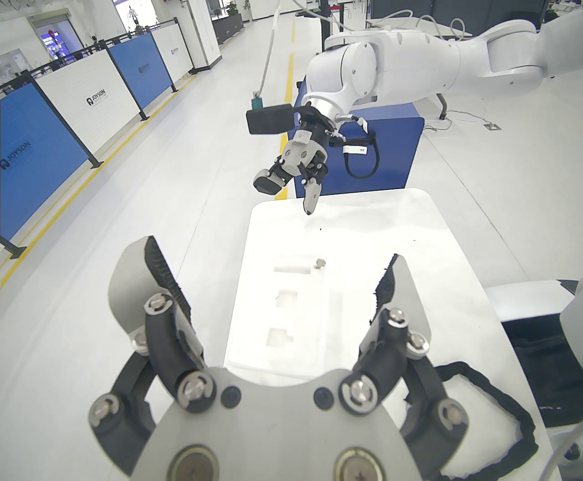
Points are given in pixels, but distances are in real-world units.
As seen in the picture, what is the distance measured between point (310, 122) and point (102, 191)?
9.166 feet

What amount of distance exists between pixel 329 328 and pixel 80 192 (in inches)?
123.20

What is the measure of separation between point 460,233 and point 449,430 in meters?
1.60

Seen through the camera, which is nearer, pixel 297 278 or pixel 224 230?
pixel 297 278

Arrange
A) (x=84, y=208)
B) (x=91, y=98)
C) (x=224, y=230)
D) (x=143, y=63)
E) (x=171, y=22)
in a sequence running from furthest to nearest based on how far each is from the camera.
(x=171, y=22), (x=143, y=63), (x=91, y=98), (x=84, y=208), (x=224, y=230)

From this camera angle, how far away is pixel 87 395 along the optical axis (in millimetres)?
1026

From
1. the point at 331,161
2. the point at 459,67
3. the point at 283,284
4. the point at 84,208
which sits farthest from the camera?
the point at 84,208

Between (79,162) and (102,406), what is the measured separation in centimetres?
358.8

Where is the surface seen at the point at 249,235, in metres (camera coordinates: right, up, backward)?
(-0.095, 0.025, -0.705)

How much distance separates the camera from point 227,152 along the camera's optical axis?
7.604ft

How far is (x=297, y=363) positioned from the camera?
1.376 feet

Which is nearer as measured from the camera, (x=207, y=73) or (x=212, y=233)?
(x=212, y=233)

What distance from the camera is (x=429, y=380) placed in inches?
2.85

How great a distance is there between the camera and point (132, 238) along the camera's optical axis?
171.7 cm

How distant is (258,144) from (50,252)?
220.4cm

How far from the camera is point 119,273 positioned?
0.285ft

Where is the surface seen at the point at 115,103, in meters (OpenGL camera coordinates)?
(-2.360, 2.010, -2.956)

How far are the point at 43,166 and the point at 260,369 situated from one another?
125.63 inches

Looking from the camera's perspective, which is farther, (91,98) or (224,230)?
(91,98)

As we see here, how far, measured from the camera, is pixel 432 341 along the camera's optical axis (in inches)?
17.08

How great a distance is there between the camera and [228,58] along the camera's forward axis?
17.459ft

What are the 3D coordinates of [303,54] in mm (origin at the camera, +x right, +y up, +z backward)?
(480, 3800, -4221)

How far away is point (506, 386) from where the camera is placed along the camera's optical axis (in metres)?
0.36
